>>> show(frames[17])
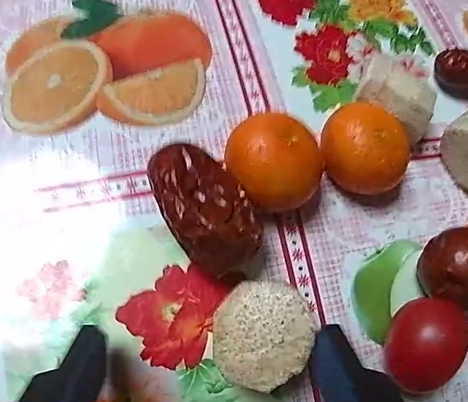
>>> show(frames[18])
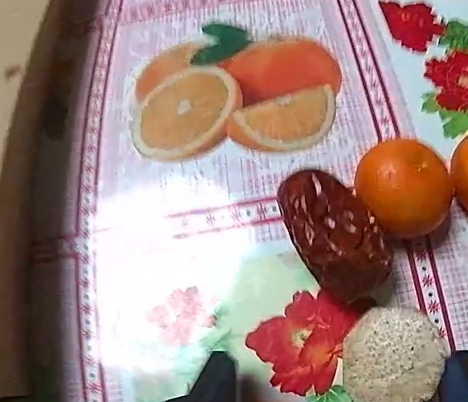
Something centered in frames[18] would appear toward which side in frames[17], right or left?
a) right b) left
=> b
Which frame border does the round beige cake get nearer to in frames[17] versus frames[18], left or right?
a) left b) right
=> a
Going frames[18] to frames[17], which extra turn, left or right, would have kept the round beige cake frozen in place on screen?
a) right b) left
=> b
